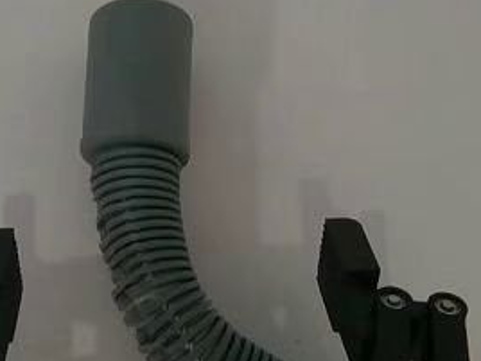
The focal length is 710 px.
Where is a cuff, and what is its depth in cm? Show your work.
Pixel: (135, 81)
Edges: (85, 79), (189, 83)
Size in pixels = sqrt((189 - 85)^2 + (83 - 79)^2) = 104 px
Actual size ≈ 2.7 cm
Distance from the camera = focal length * actual size / size in pixels = 710 * 2.7 / 104 = 18.4 cm
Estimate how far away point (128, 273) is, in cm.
17.1
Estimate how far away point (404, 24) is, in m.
0.21
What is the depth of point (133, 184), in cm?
16.7
